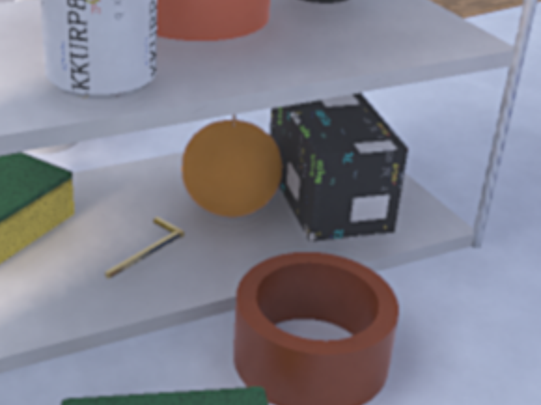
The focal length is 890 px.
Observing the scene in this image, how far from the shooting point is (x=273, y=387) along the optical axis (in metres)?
0.53

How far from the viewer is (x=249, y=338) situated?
52.8 centimetres

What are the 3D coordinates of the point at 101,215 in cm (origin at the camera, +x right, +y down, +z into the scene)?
(-13.0, 1.0, 67.6)

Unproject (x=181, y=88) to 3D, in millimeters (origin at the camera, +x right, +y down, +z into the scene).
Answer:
(-53, -68, 524)

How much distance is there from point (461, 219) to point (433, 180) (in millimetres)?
81

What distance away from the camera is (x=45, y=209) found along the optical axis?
2.094 ft

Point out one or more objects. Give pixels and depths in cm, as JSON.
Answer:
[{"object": "hex key", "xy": [150, 249], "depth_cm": 63.4}]

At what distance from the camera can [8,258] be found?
0.62 m

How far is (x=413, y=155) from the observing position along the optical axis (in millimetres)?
814

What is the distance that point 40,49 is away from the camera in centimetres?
56.1

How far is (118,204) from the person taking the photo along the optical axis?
0.69m

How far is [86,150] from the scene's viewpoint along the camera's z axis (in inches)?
30.87
